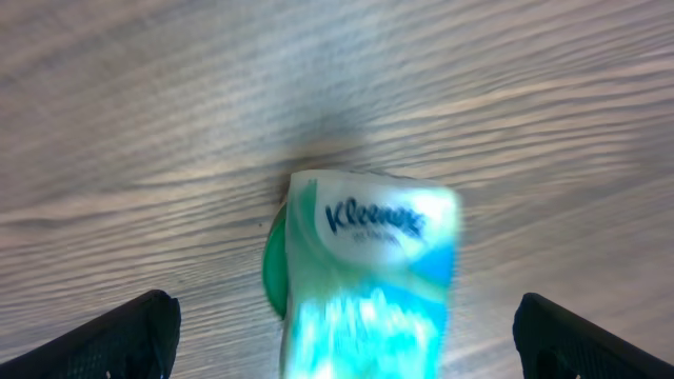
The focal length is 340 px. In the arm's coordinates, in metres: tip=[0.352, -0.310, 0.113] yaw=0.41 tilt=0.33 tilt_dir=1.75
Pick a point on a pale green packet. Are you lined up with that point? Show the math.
Pale green packet: pixel (371, 236)
Where the gripper would land: (332, 299)
Error right in the image ~ 0.011 m
Error up in the image ~ 0.020 m
Image right, in the arm's axes = (cos(yaw), sin(yaw)) = (cos(0.41), sin(0.41)) = (0.917, 0.399)
Image up, in the arm's axes = (-sin(yaw), cos(yaw)) = (-0.399, 0.917)
Move = error right * image right + error up * image up = 0.011 * (0.917, 0.399) + 0.020 * (-0.399, 0.917) = (0.002, 0.023) m
New position = tip + move = (0.352, -0.310) + (0.002, 0.023) = (0.354, -0.287) m
Length of the move = sqrt(0.002**2 + 0.023**2) = 0.023 m
Lined up (within 0.02 m)? 0.023 >= 0.02, so no
